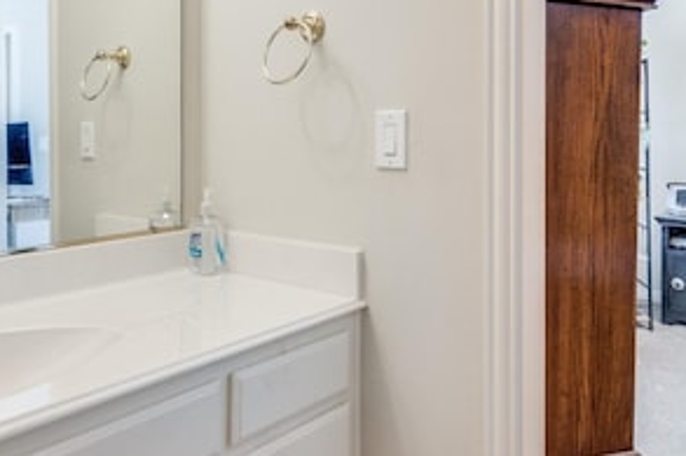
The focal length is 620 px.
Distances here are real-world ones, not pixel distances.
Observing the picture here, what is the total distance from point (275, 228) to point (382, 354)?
16.0 inches

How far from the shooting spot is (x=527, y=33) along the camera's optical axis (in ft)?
3.67

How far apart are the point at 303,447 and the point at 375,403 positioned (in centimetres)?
21

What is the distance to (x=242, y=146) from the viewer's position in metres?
1.61

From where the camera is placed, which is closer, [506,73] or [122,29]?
[506,73]

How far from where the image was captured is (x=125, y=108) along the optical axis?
1564mm

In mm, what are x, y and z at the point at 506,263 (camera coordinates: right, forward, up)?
(315, 1192, -60)

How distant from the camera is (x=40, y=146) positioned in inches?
57.4

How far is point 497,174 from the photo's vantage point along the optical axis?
1166 mm

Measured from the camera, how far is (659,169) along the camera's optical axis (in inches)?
171

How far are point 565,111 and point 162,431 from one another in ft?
3.48

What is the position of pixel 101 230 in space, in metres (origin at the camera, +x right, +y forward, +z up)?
(-0.59, 1.58, 0.01)

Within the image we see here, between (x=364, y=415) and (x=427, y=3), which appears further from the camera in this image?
(x=364, y=415)

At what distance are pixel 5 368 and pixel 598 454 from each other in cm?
132

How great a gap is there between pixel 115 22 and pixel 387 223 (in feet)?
2.82

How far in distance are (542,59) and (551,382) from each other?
0.78 meters

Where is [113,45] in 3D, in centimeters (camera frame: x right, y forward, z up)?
(-57, 153, 46)

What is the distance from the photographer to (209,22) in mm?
1632

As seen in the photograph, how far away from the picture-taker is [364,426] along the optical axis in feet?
4.79

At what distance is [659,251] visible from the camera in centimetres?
427
